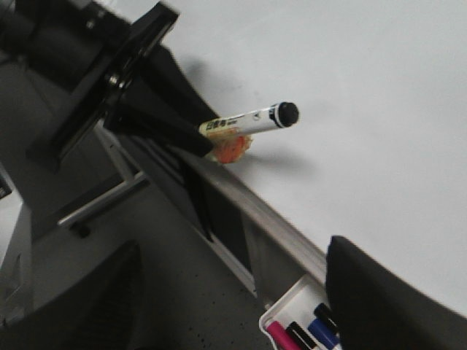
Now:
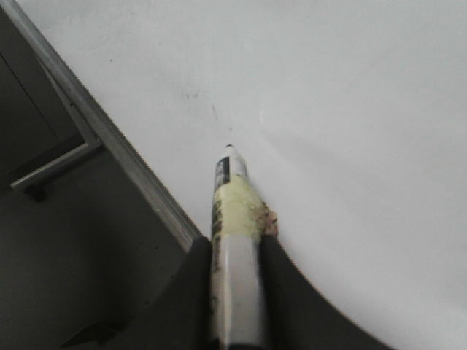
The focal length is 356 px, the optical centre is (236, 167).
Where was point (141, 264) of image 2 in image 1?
[181, 293]
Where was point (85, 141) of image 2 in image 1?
[124, 180]
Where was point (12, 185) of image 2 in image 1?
[58, 223]
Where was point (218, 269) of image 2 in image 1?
moved
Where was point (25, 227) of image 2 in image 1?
[71, 263]
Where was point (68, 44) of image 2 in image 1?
hidden
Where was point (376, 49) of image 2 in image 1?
[390, 22]
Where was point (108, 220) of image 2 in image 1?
[148, 252]
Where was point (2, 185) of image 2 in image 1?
[50, 224]
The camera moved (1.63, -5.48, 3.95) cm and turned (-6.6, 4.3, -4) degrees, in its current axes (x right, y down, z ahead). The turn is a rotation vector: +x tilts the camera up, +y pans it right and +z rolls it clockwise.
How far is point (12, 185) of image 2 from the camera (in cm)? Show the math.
In image 1: (58, 223)
Lens distortion: small
With the camera's turn undone = (58, 223) rotated by (6.6, -4.3, 4) degrees = (23, 169)
Shift in y = 169 - 185 = -16 px
Pixels from centre = 169 - 167 = 2 px
Depth = (focal length * move down - pixels from centre * move ahead) / shift = (356 * (-5.48) - 2 * 3.95) / (-16) = (-1950.88 - 7.9) / (-16) = -1958.78 / (-16) = 122.4 cm
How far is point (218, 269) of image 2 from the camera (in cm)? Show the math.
In image 1: it moved, so can't triangulate
Depth ~ 9.3 cm
